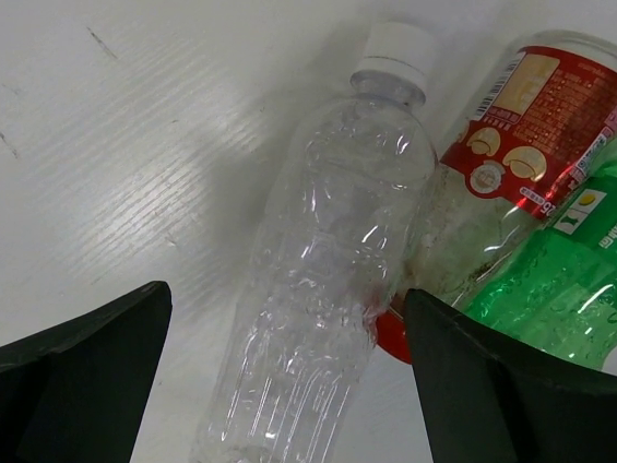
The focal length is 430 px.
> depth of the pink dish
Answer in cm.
I don't see any pink dish in this image.
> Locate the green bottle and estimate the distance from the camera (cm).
(566, 286), 17.9 cm
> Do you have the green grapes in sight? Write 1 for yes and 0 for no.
0
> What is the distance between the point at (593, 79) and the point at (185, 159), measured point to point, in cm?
The actual distance between the point at (593, 79) and the point at (185, 159) is close to 16.7 cm.
